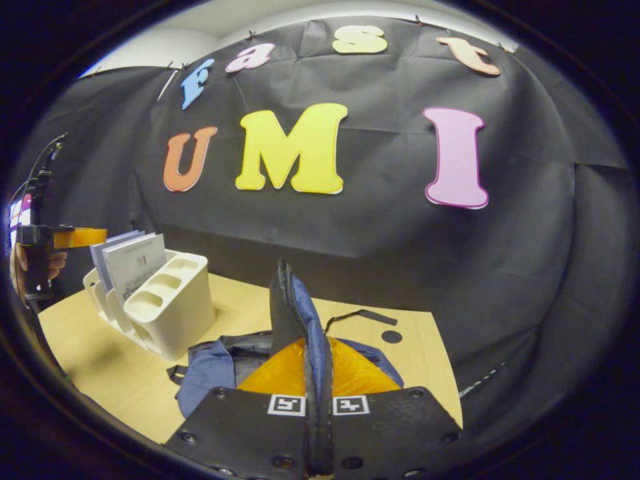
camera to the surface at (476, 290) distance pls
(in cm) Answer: The z-distance from the camera to the surface at (476, 290) is 48.9 centimetres.
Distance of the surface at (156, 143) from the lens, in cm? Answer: The surface at (156, 143) lies at roughly 79.3 centimetres from the camera.
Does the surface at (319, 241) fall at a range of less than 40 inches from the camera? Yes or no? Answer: Yes
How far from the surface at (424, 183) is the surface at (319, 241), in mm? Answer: The surface at (319, 241) and the surface at (424, 183) are 333 millimetres apart.
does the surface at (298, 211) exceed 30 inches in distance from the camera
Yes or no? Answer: No
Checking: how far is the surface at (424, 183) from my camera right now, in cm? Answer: The surface at (424, 183) lies at roughly 47.8 centimetres from the camera.
